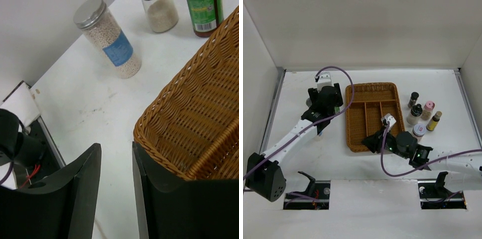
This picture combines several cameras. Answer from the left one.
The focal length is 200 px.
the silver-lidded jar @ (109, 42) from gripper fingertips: 24.5 cm
